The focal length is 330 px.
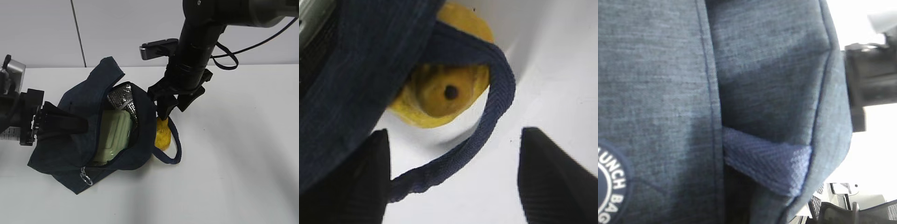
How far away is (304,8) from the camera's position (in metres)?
0.177

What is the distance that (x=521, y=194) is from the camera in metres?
0.119

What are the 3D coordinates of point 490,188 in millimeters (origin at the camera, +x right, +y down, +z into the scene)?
(30, 55, 250)

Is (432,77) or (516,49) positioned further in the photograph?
(516,49)

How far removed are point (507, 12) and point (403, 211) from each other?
0.168m

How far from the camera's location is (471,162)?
0.808ft

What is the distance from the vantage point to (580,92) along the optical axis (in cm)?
21.8

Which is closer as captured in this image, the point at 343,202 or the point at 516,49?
the point at 343,202

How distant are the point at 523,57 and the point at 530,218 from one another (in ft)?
0.424

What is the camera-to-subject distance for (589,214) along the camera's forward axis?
0.071m

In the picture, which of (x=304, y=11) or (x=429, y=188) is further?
(x=429, y=188)

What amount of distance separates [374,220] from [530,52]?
15.2 centimetres

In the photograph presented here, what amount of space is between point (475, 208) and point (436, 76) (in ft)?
0.473

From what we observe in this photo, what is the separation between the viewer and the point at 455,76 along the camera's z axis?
0.481ft

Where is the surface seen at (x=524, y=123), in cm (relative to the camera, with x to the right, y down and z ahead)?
(5.2, 0.8, 23.1)

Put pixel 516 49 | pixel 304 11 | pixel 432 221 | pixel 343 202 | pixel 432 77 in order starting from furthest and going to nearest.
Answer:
pixel 432 221
pixel 516 49
pixel 304 11
pixel 432 77
pixel 343 202

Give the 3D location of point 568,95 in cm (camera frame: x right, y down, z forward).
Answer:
(7.9, -1.1, 22.0)

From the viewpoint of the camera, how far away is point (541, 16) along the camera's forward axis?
207mm

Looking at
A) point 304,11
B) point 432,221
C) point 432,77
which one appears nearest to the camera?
point 432,77

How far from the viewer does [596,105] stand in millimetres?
219

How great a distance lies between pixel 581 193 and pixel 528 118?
0.500 ft

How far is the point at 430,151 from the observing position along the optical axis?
0.818ft

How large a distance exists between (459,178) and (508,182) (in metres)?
0.036
